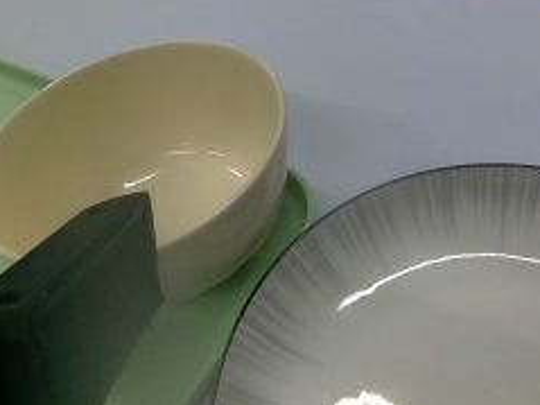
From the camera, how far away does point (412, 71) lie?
0.280 meters

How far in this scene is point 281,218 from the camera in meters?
0.227

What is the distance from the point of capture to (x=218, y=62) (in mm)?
219

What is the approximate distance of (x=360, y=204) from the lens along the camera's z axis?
18.9 centimetres

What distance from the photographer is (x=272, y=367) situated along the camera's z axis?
0.557ft

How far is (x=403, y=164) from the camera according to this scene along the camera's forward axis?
23.6cm

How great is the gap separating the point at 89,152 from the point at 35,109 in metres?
0.030

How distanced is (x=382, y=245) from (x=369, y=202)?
0.018 metres

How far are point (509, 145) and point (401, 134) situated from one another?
5.4 cm

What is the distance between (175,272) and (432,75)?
0.190 metres

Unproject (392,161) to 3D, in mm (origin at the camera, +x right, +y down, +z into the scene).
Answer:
(61, -20, 239)

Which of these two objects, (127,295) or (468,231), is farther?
(468,231)

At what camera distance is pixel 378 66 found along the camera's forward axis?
0.953 ft

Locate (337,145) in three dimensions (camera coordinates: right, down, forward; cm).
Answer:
(3.6, -3.0, 25.4)

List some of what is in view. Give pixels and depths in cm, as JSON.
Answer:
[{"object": "grey-rimmed plate", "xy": [462, 326], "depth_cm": 17.5}, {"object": "cream bowl", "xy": [132, 152], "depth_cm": 25.0}]

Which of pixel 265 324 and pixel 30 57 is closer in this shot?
pixel 265 324

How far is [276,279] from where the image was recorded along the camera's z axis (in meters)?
0.177

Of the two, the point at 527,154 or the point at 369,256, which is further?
the point at 527,154
